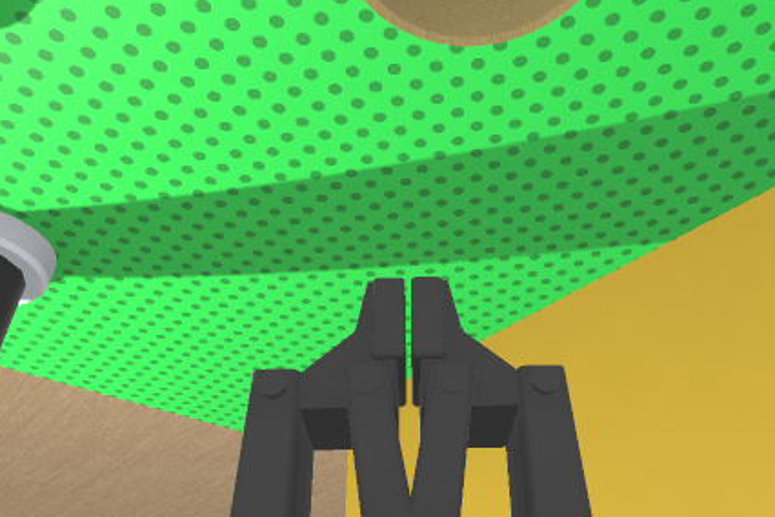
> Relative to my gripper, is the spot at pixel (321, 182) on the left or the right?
From what I can see, left.
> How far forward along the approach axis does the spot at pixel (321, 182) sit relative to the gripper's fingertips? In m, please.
I'd say 0.191 m.
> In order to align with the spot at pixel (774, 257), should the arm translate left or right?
I'd say right.
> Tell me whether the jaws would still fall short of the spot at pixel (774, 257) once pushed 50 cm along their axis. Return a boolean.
False
